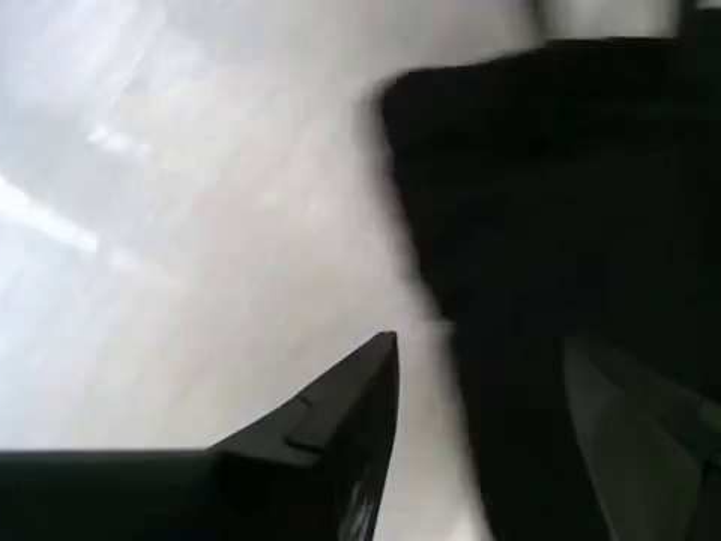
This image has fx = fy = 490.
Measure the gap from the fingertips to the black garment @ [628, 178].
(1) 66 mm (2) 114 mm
2
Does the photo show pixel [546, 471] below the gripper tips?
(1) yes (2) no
1
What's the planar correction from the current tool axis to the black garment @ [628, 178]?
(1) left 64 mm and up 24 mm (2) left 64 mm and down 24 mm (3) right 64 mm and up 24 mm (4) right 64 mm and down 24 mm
3
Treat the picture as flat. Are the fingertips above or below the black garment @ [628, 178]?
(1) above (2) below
2
